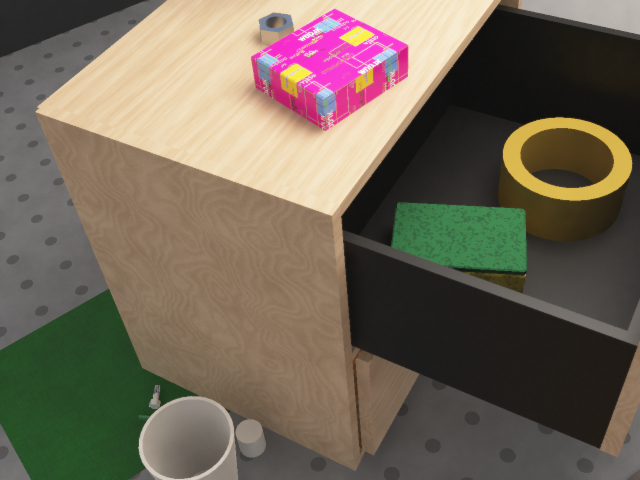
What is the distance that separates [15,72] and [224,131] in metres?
0.794

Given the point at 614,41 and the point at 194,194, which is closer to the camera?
the point at 194,194

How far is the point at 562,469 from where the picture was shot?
0.719m

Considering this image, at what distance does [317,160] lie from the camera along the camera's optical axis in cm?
52.7

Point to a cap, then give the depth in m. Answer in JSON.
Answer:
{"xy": [250, 438], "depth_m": 0.733}

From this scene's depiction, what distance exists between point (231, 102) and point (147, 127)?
0.204 feet

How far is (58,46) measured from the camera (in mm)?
1259

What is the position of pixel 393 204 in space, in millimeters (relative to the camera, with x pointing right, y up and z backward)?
(66, 32, -717)

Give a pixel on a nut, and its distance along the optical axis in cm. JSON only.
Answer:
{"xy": [275, 27], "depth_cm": 63.2}

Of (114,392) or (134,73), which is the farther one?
(114,392)

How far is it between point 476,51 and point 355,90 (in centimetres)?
24.8

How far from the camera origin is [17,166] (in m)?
1.066

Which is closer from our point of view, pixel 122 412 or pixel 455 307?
pixel 455 307

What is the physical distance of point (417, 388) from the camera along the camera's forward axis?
0.787 meters

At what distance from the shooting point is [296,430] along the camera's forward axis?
737 mm

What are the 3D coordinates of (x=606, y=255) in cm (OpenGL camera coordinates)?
(23.5, -1.3, -65.8)

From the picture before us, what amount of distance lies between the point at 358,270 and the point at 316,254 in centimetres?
3.7

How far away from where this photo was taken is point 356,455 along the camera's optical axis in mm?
719

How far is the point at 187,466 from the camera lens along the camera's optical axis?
0.725 m
